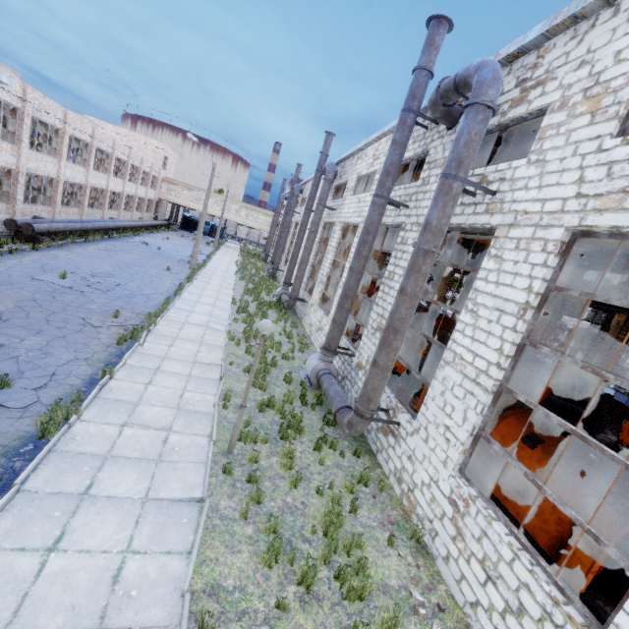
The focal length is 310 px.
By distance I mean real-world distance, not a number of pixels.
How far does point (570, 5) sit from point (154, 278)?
21.7m

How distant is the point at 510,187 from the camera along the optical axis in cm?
693

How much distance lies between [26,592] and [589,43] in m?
12.7

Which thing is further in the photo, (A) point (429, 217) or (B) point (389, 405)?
(B) point (389, 405)

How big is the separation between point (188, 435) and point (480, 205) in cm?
915

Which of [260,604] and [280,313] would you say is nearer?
[260,604]

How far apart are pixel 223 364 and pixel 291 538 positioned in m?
6.89

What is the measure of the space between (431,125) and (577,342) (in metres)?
27.8

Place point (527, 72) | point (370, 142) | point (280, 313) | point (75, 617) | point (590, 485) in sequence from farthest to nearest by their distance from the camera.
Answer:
point (280, 313)
point (370, 142)
point (527, 72)
point (590, 485)
point (75, 617)

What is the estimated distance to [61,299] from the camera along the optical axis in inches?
520

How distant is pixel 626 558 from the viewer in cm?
398

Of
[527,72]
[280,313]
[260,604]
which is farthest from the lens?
[280,313]

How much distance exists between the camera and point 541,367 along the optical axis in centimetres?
1956

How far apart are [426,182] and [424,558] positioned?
10279 mm

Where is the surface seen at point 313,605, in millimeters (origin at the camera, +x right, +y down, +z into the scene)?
(-23, 4640, 5008)

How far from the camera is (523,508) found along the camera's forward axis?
7652 mm

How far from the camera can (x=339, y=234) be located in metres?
18.3

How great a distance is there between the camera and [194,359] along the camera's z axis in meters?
11.7

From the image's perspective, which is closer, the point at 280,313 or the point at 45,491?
the point at 45,491

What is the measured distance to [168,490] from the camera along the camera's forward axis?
241 inches

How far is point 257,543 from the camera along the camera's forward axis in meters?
5.70

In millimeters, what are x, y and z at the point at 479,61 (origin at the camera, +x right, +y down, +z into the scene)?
(3687, -5667, 7043)

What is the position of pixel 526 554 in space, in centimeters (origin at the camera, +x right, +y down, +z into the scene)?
(335, 380, 498)
